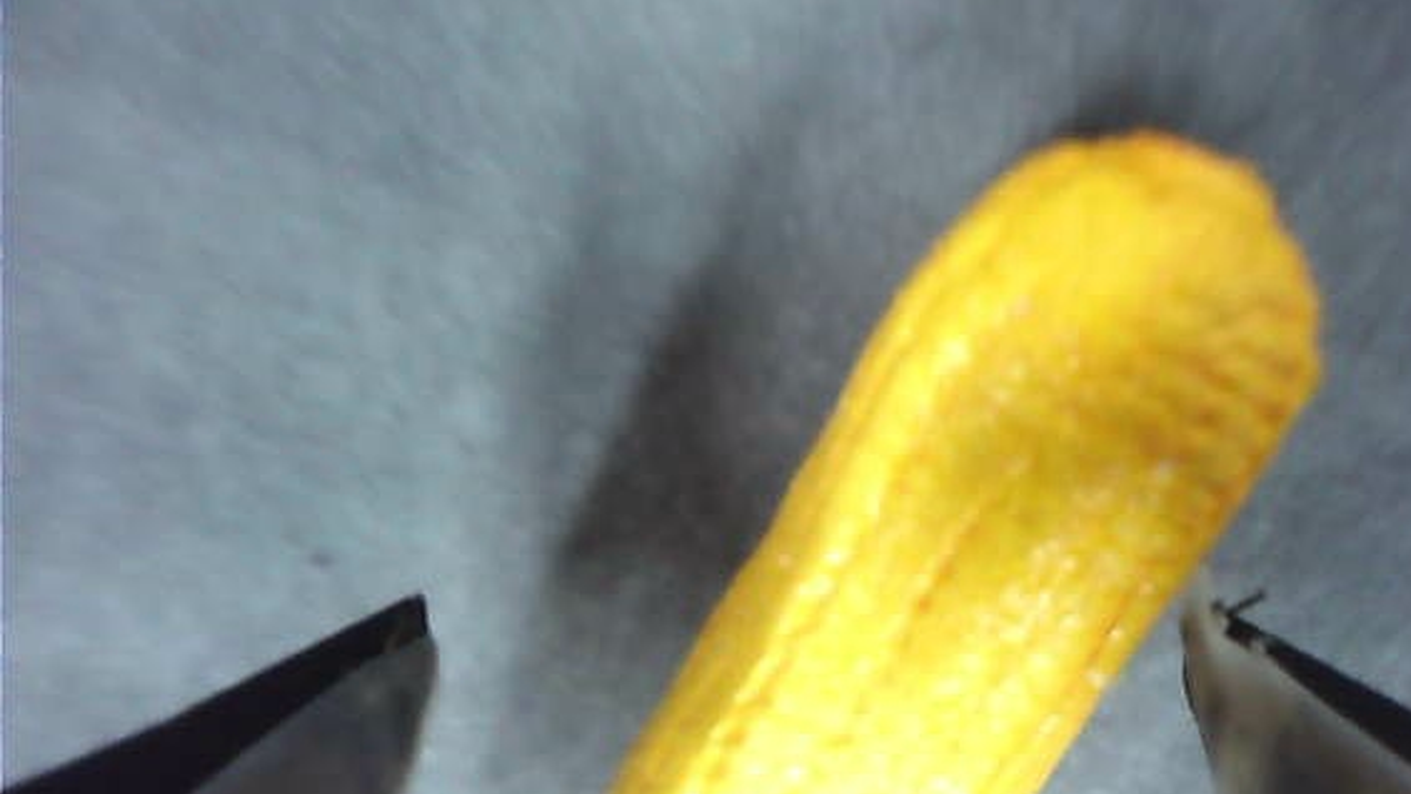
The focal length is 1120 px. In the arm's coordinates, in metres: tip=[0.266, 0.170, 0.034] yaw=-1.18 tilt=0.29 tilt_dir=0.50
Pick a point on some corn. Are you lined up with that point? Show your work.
Corn: at (962, 615)
Where the gripper would land: (828, 681)
Error right in the image ≈ 0.014 m
Error up in the image ≈ 0.010 m
Image right, in the arm's axes = (cos(yaw), sin(yaw)) = (cos(-1.18), sin(-1.18)) = (0.381, -0.925)
Image up, in the arm's axes = (-sin(yaw), cos(yaw)) = (0.925, 0.381)
Move = error right · image right + error up · image up = 0.014 · (0.381, -0.925) + 0.010 · (0.925, 0.381) = (0.015, -0.009) m
Goal = tip + move = (0.266, 0.170) + (0.015, -0.009) = (0.281, 0.161) m
Distance to move = √(0.015² + (-0.009)²) = 0.017 m
Lined up (within 0.02 m)? 0.017 < 0.02, so yes
